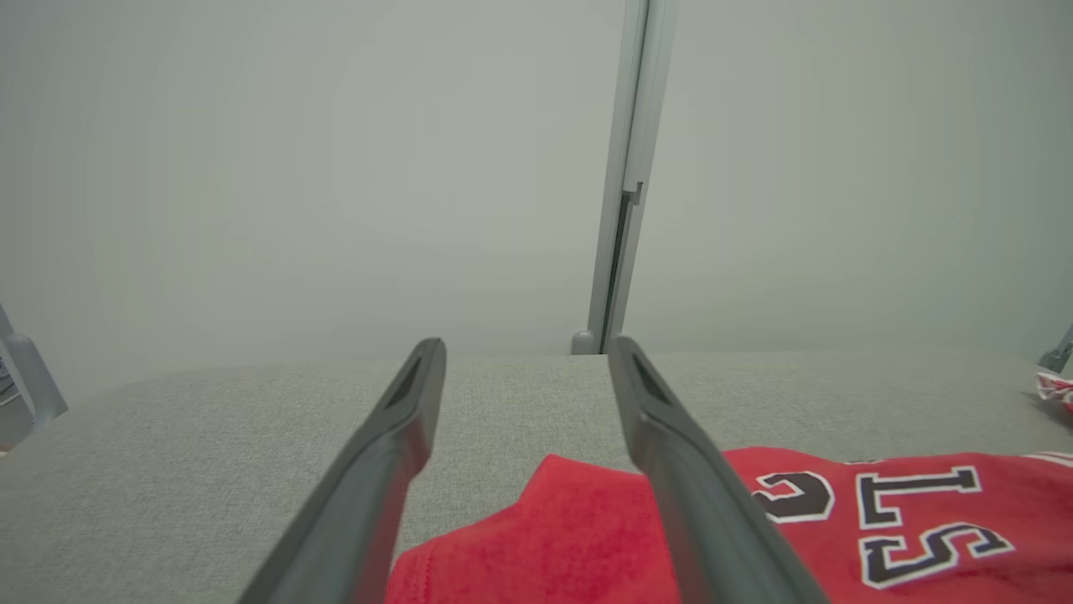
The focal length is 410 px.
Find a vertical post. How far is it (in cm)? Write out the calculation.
Position in the image: (624, 175)
Edges: (605, 173), (649, 181)
Span in pixels = sqrt((649 - 605)^2 + (181 - 173)^2) = 45 px
Actual span: about 7.0 cm
Depth = focal length * actual span / span in pixels = 410 * 7.0 / 45 = 63.8 cm
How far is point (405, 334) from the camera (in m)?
0.72
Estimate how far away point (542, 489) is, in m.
0.20
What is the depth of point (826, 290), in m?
0.75
